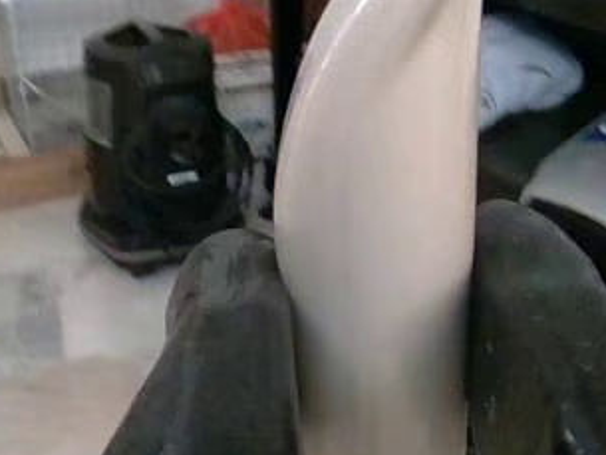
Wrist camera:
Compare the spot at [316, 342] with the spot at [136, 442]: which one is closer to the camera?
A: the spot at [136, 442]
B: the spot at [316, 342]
A
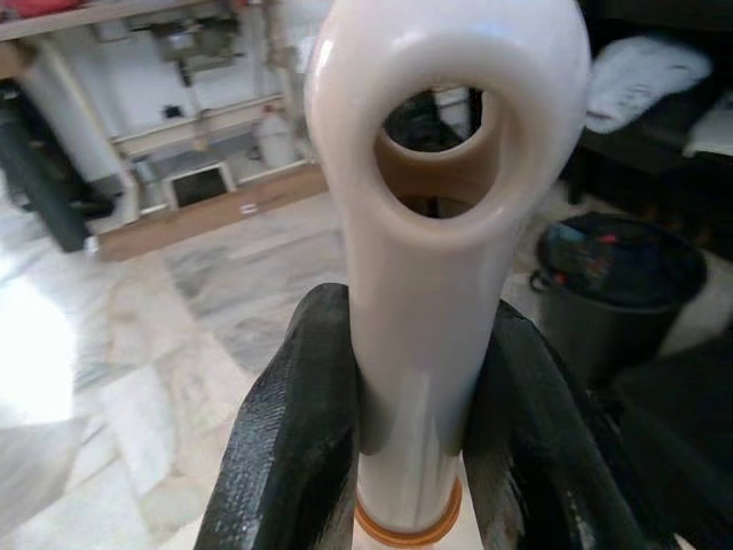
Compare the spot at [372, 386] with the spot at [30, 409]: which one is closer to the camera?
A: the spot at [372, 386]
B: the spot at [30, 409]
A
